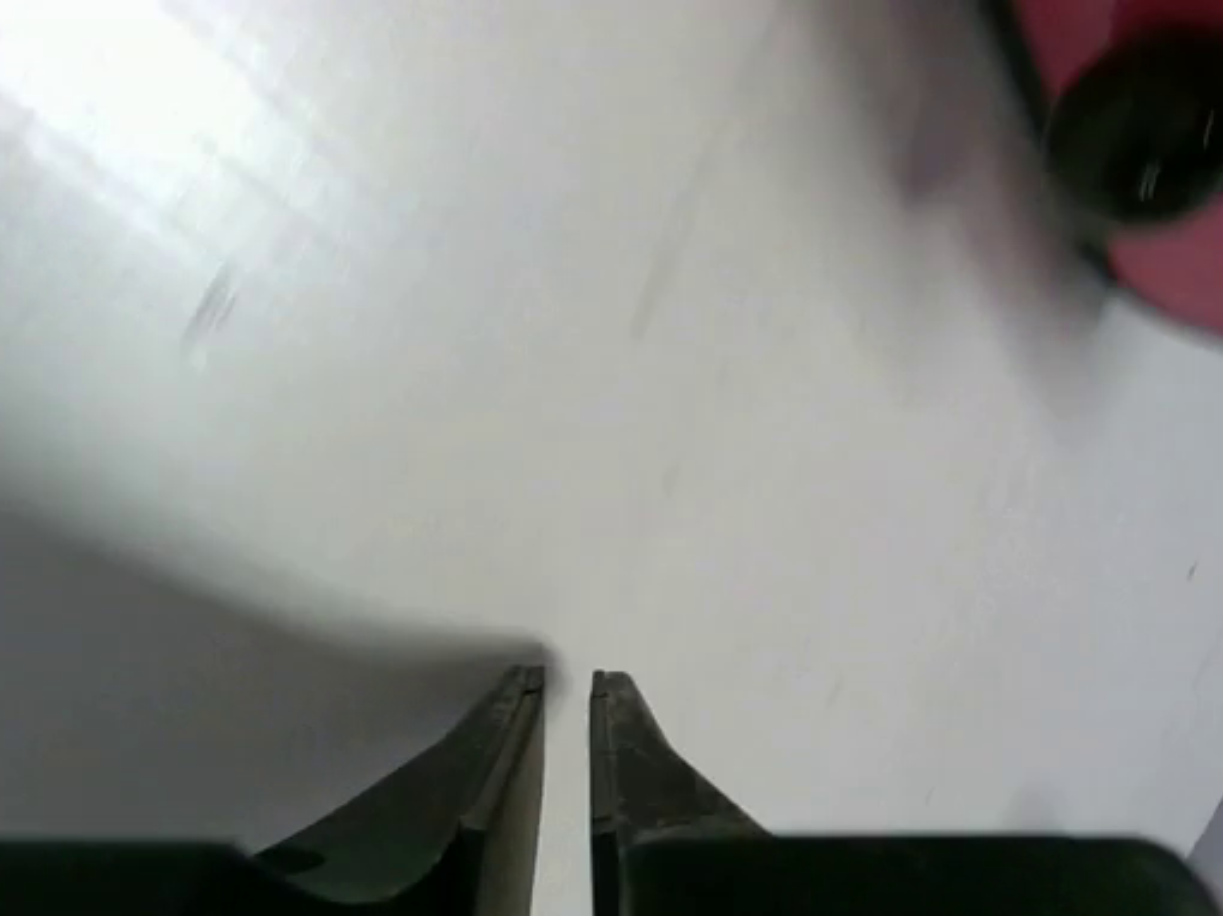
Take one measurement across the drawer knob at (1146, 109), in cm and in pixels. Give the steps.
Physical span ≈ 2.6 cm
Opposite edges: (1103, 58), (1216, 192)
Span in the image = √((1216 − 1103)² + (192 − 58)²) = 175 px
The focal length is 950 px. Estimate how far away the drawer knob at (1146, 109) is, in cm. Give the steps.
Depth = focal length × physical span ÷ span in the image = 950 × 2.6 ÷ 175 = 14.1 cm
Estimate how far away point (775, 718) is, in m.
0.210
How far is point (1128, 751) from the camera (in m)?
0.432
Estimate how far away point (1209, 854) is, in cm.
70.2
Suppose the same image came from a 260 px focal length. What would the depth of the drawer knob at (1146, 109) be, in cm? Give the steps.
Depth = focal length × physical span ÷ span in the image = 260 × 2.6 ÷ 175 = 3.9 cm
